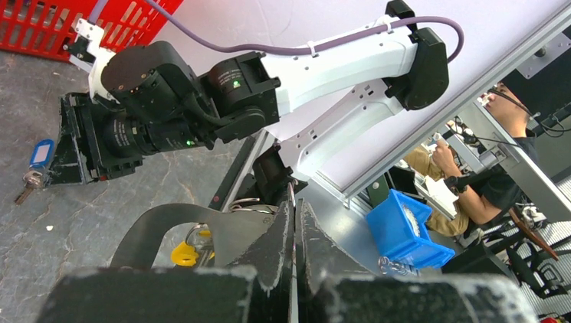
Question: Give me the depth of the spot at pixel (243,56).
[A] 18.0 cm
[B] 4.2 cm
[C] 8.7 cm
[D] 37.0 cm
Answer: D

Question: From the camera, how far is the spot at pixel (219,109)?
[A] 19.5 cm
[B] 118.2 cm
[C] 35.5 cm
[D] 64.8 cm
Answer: C

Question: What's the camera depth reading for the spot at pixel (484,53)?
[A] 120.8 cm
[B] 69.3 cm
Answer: B

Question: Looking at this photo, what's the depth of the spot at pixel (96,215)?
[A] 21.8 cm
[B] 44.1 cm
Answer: B

